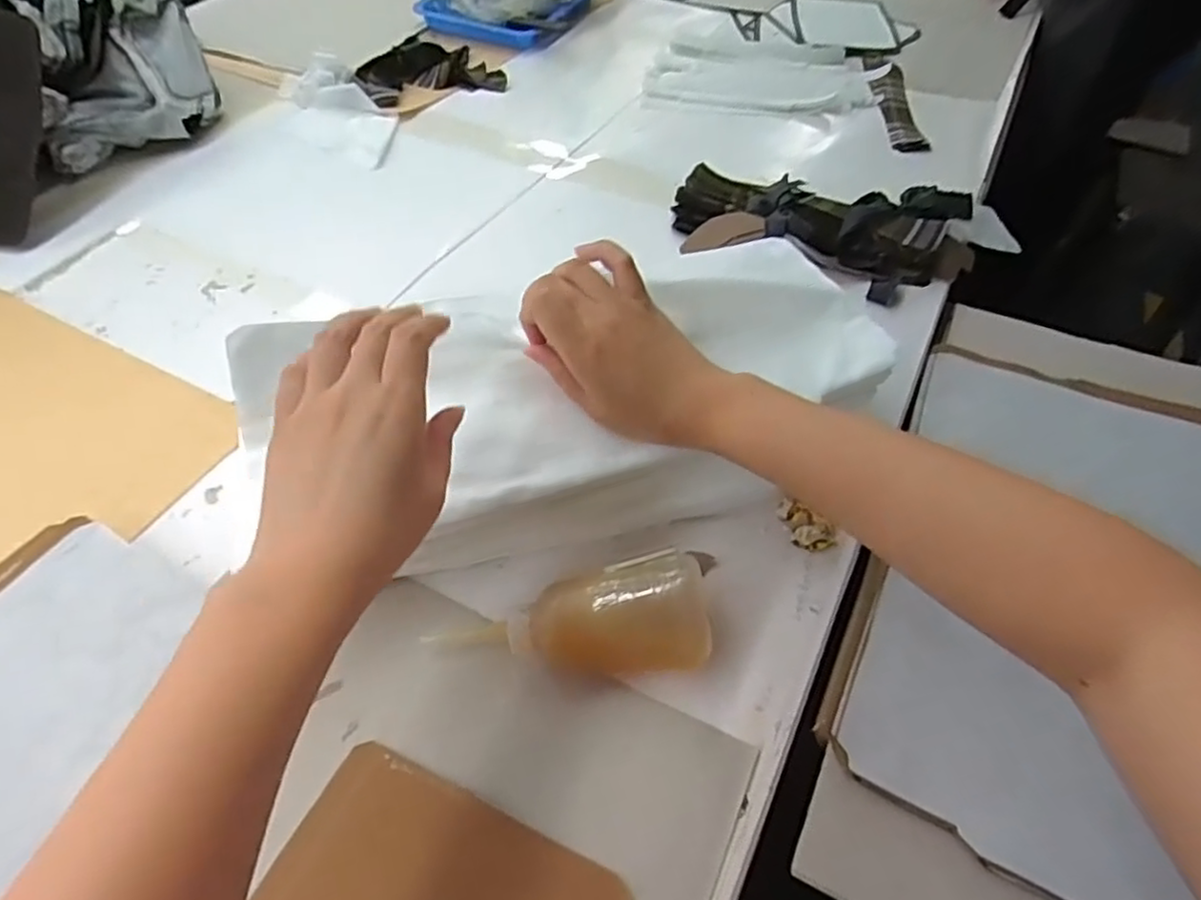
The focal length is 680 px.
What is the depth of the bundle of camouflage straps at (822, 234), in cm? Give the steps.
Edges: (672, 223), (974, 255)
Physical span ≈ 30.2 cm
Apparent span = sqrt((974 - 672)^2 + (255 - 223)^2) = 304 px
Depth = focal length * physical span / apparent span = 680 * 30.2 / 304 = 67.6 cm
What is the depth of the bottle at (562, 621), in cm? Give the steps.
Edges: (428, 642), (708, 607)
Physical span ≈ 16.9 cm
Apparent span = sqrt((708 - 428)^2 + (642 - 607)^2) = 282 px
Depth = focal length * physical span / apparent span = 680 * 16.9 / 282 = 40.8 cm
